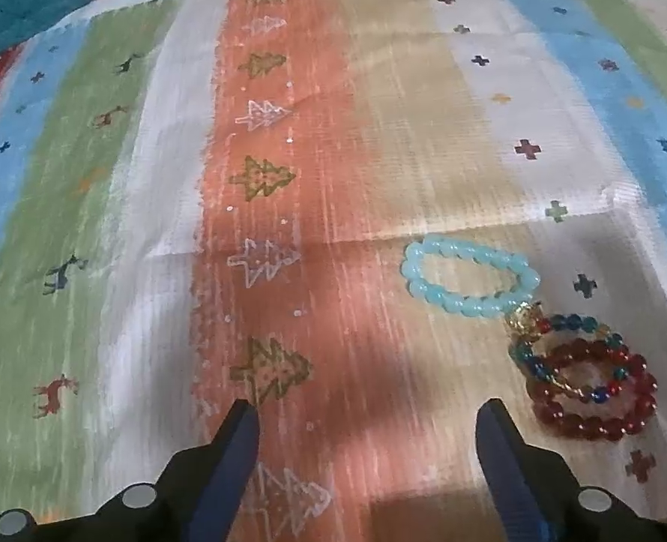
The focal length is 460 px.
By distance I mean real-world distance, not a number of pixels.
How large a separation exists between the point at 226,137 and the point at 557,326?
10.13 inches

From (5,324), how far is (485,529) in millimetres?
319

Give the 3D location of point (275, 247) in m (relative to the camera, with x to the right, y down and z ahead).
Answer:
(-0.035, -0.014, 0.273)

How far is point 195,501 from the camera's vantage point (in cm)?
7.7

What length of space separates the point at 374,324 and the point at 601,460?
0.146m

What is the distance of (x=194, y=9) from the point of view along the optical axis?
1.433 feet

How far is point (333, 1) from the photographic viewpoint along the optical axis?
422 mm

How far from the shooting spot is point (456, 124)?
322 mm

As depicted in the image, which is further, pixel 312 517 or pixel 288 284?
pixel 288 284

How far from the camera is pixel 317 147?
0.315m

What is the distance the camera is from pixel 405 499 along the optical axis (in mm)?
197

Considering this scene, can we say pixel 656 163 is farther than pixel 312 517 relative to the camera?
Yes

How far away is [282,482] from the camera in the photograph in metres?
0.200

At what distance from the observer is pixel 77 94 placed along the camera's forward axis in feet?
1.249

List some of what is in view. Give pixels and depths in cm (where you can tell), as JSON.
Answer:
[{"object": "striped cloth", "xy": [284, 178], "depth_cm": 30.1}, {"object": "dark red bead bracelet", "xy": [595, 395]}, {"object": "multicoloured bead bracelet", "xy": [565, 354]}, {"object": "light blue bead bracelet", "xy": [468, 279]}]

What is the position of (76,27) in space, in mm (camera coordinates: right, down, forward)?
(-329, -310, 459)

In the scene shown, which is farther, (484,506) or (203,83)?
(203,83)

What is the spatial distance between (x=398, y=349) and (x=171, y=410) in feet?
0.407
